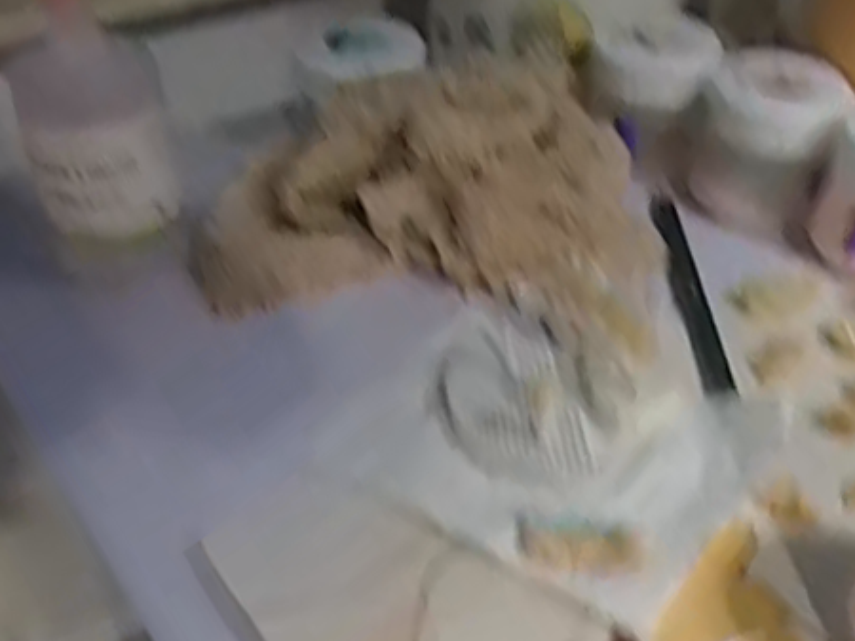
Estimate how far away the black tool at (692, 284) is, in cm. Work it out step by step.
Edge pixels: (655, 194), (722, 394)
Physical span across the line of sight ≈ 7.2 cm
Apparent span = √((722 − 655)² + (394 − 194)²) = 211 px
Focal length ≈ 1080 px
Depth = focal length × physical span ÷ apparent span = 1080 × 7.2 ÷ 211 = 36.9 cm
